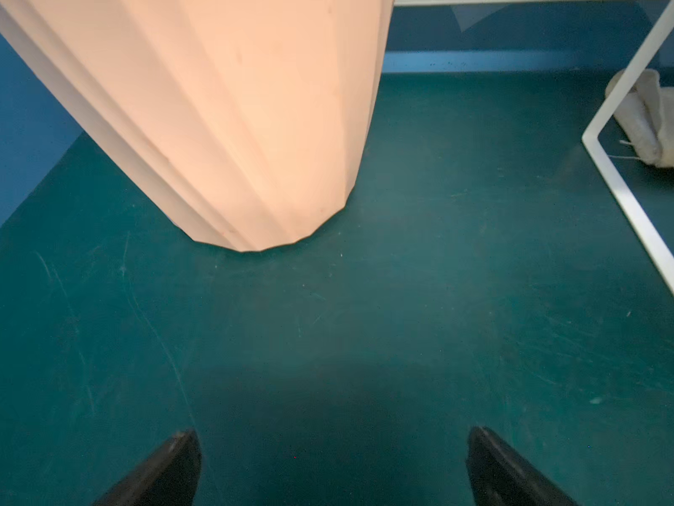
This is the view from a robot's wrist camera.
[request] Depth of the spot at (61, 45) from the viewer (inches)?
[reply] about 2.9 inches
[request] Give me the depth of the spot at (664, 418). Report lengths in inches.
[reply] about 5.1 inches
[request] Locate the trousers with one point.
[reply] not found
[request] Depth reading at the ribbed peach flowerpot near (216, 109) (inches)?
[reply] about 3.6 inches
